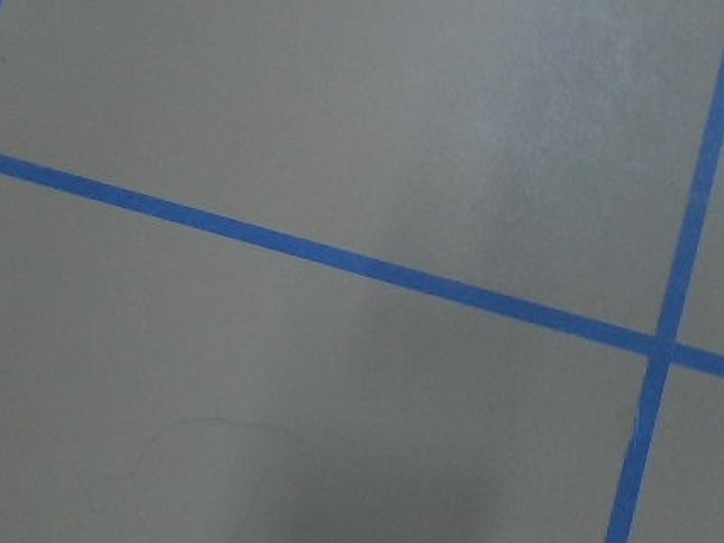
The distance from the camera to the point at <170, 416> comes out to 391 millimetres.
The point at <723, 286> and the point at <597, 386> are 80 millimetres apart.
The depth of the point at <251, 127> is 424 millimetres.
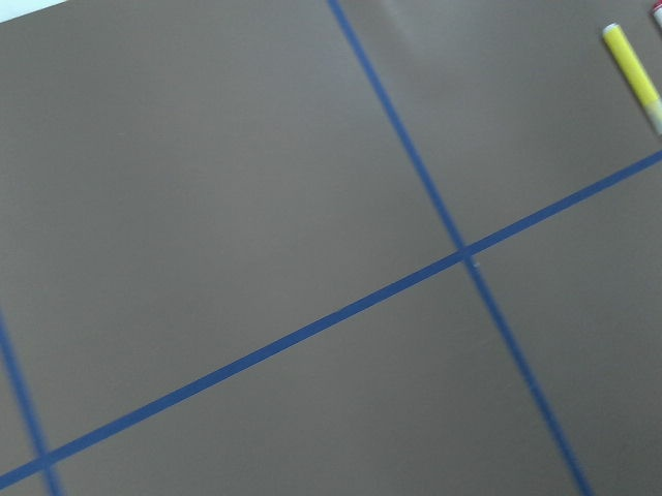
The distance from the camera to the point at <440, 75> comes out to 499 millimetres.
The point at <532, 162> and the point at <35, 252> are 475 millimetres apart.
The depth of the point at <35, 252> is 401 millimetres.
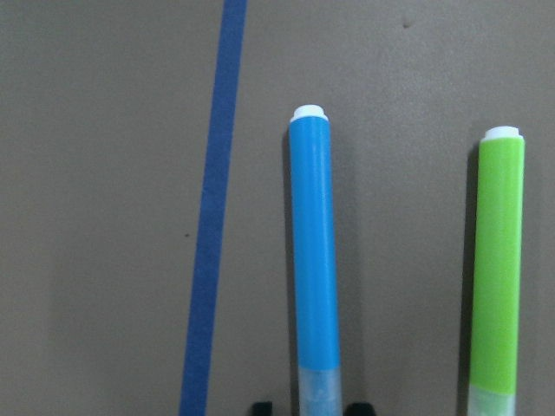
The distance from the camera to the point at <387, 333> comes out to 154 millimetres.
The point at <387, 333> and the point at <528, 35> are 139 millimetres apart.
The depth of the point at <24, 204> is 163 millimetres.
